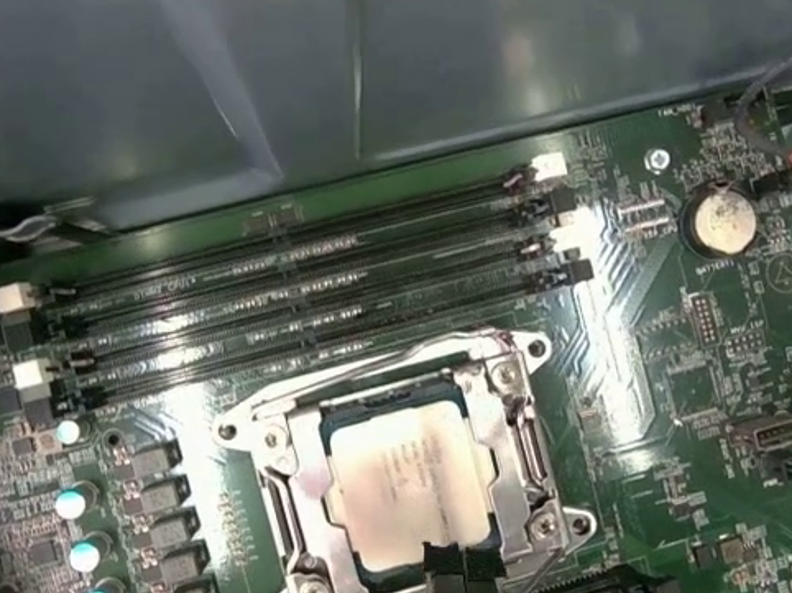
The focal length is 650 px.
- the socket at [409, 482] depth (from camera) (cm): 19
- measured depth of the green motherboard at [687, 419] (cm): 21
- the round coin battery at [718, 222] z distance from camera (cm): 20
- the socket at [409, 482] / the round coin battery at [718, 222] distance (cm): 12
